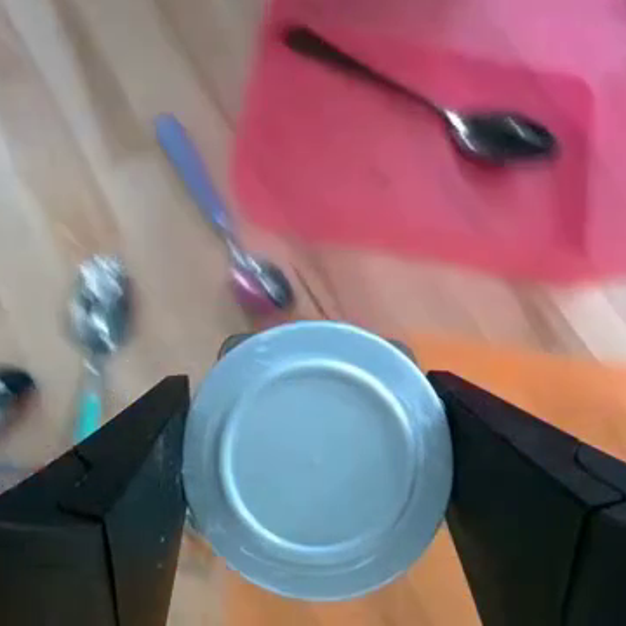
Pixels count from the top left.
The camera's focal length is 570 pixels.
* **the lid located at [320, 451] camera depth:** 9.0 cm
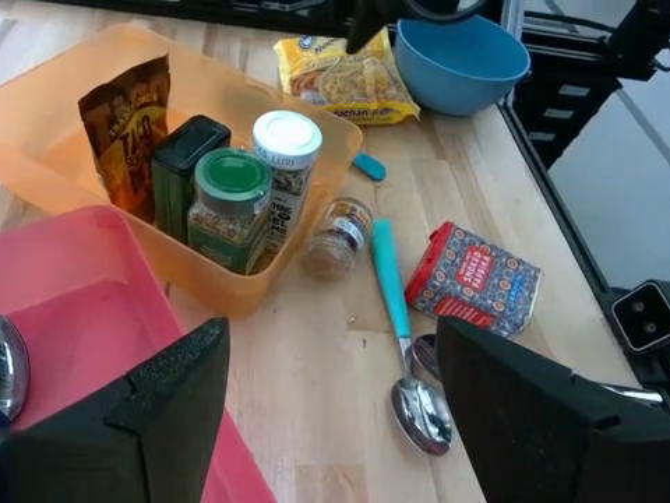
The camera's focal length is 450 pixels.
* **the blue bowl located at [464, 78] camera depth:** 45.3 cm
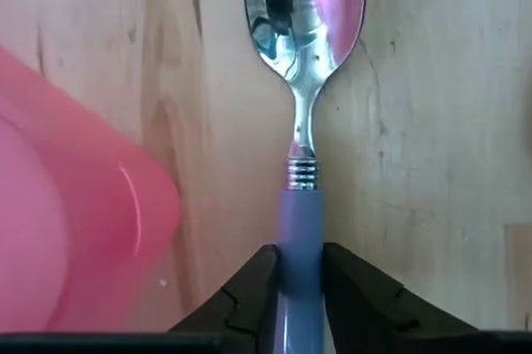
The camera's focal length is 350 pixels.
* **the steel-bowled spoon located at [304, 30] camera depth:** 9.5 cm
